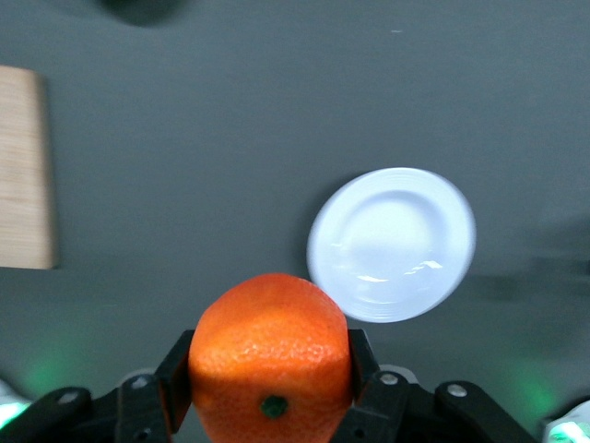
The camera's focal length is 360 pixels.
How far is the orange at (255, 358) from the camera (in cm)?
13.1
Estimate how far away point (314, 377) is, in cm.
12.0
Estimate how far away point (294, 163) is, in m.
0.461
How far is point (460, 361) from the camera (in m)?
0.580
